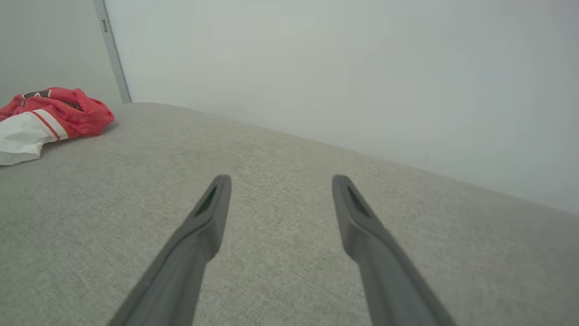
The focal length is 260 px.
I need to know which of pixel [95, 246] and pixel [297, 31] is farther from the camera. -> pixel [297, 31]
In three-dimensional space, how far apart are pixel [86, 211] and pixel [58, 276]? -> 7.1 cm
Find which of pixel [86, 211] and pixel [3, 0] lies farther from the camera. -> pixel [3, 0]
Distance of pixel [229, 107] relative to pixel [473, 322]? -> 65.3 cm
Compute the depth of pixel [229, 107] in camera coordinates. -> 68.9 cm
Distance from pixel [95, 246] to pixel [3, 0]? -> 82.5 cm
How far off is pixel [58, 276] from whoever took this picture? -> 17.1 cm
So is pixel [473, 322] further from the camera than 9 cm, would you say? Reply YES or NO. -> YES
